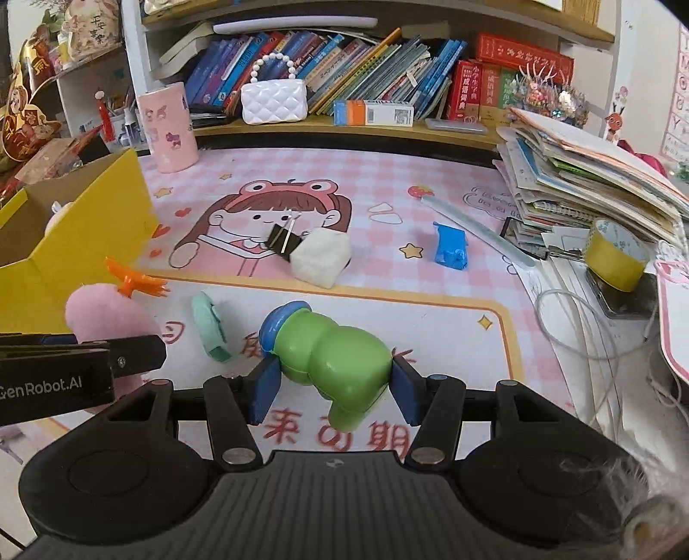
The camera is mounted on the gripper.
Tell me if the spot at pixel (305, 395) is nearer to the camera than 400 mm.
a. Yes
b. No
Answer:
a. Yes
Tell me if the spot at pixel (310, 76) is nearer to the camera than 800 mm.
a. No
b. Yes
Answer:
b. Yes
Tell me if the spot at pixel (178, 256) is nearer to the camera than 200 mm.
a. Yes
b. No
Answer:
b. No
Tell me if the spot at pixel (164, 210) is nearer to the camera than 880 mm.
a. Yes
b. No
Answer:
a. Yes
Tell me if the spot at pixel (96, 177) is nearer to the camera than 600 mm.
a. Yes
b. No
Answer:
a. Yes
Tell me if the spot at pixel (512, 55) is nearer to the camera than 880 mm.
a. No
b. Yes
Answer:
b. Yes
